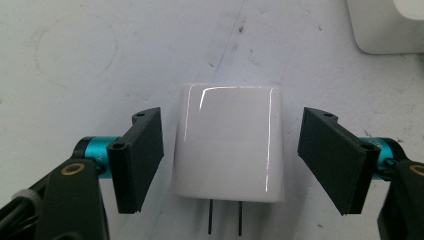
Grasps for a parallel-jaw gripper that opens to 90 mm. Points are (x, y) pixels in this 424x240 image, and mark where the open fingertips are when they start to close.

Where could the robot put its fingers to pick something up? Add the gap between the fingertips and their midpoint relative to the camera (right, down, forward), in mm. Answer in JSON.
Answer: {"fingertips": [[161, 142], [295, 147]], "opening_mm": 68, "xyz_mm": [8, 13, 110]}

